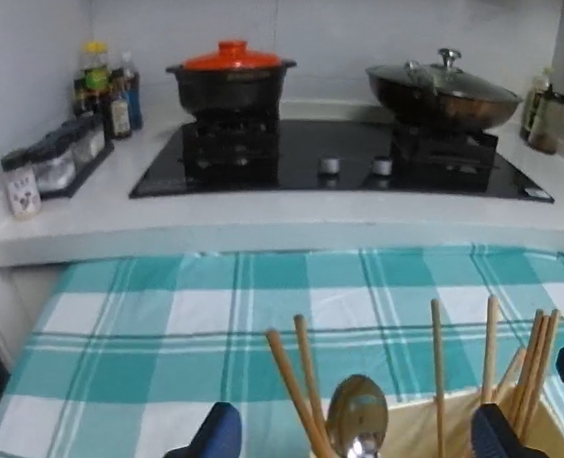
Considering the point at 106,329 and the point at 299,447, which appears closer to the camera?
the point at 299,447

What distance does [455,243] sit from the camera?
575 mm

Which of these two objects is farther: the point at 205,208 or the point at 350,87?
the point at 350,87

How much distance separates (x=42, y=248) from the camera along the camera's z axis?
22.09 inches

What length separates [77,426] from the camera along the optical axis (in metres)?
0.338

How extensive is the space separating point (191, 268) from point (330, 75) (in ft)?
2.238

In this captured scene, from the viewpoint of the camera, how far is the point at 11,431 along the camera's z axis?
1.070 ft

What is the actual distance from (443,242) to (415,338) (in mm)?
197

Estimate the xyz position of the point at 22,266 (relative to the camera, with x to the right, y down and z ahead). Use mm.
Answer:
(-437, 39, 593)

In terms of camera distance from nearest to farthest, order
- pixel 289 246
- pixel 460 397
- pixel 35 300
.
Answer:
1. pixel 460 397
2. pixel 289 246
3. pixel 35 300

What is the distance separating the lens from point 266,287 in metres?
0.518

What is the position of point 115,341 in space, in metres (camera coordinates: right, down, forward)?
(-0.196, 0.120, 0.440)

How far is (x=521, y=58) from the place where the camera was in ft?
3.108

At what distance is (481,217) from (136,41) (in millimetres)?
900

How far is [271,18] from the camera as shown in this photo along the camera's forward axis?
933 mm

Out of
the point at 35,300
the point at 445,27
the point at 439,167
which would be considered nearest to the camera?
the point at 35,300

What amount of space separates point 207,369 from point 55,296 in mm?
270

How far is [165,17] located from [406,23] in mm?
594

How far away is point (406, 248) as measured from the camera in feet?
1.895

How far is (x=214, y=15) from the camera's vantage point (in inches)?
36.34

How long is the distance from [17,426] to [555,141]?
1.243 meters

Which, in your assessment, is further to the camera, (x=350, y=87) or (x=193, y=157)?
(x=350, y=87)

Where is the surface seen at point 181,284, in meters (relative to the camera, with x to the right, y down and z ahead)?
(-0.132, 0.067, 0.523)
